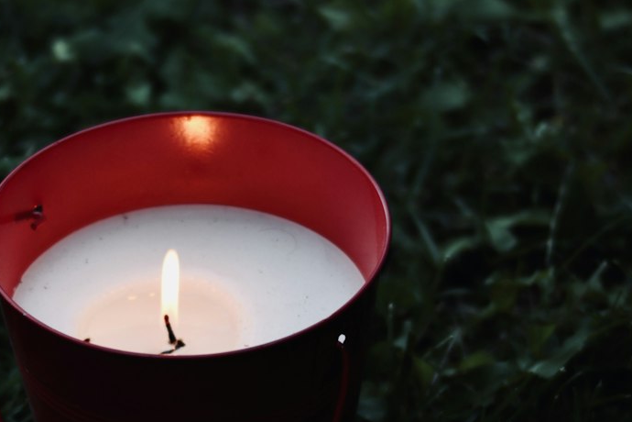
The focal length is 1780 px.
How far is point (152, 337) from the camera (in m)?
0.54
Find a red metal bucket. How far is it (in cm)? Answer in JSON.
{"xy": [186, 409], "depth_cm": 49.5}
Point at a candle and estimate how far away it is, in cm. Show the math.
Pixel: (208, 290)
Edges: (16, 287), (362, 276)
Apparent span = sqrt((362 - 16)^2 + (287 - 276)^2) = 346 px
True span ≈ 10.8 cm
Distance = focal length * true span / apparent span = 1780 * 10.8 / 346 = 55.6 cm
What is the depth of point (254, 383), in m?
0.49
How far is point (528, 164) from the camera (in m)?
0.71
